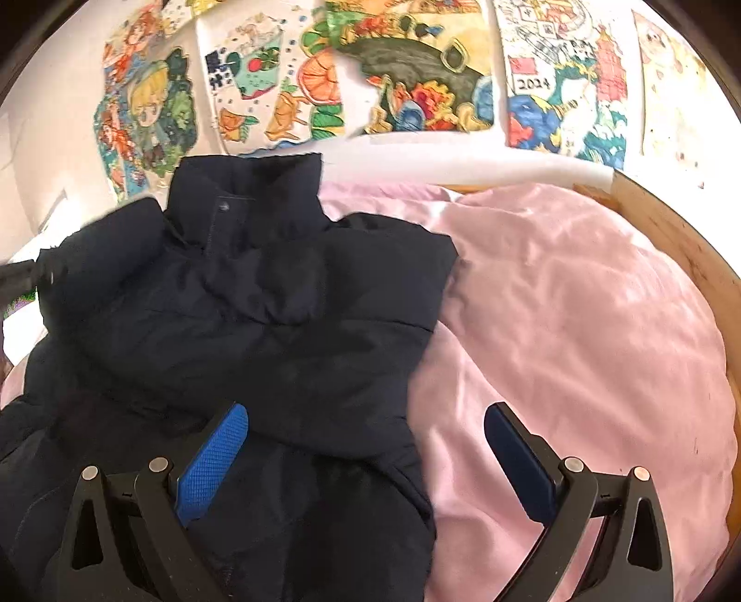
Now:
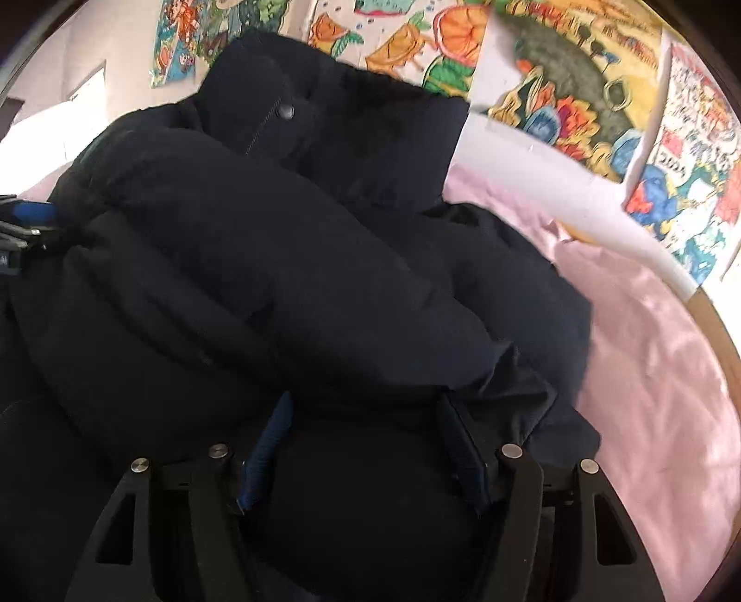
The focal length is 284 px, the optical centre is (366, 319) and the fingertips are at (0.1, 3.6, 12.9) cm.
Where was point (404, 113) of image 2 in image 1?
[283, 182]
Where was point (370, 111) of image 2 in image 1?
[268, 188]
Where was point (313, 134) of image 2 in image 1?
[243, 214]
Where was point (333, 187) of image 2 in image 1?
[260, 239]
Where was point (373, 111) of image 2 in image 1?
[269, 187]
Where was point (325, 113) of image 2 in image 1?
[245, 199]
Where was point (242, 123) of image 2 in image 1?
[202, 221]
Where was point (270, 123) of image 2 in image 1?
[217, 216]
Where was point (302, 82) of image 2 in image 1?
[228, 186]
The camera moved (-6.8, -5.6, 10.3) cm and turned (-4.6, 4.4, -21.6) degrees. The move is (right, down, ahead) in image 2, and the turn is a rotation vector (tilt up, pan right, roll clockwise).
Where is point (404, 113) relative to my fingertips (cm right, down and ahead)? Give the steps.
In image 1: (283, 182)
Lens distortion: too large to triangulate
Estimated depth ≈ 16.6 cm
Right of the camera ≈ 2.8 cm
Down from the camera ≈ -15.0 cm
Offset = (right, down, depth) − fingertips = (2.8, -15.0, 16.6) − (0.1, 3.6, 12.9) = (2.7, -18.6, 3.7) cm
Is that point where the fingertips would close? no
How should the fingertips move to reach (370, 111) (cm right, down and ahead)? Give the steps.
In image 1: (268, 188)
Lens distortion: too large to triangulate
Estimated depth ≈ 17.7 cm
Right of the camera ≈ 0.3 cm
Down from the camera ≈ -16.1 cm
Offset = (right, down, depth) − fingertips = (0.3, -16.1, 17.7) − (0.1, 3.6, 12.9) = (0.2, -19.7, 4.8) cm
Is that point where the fingertips would close? no
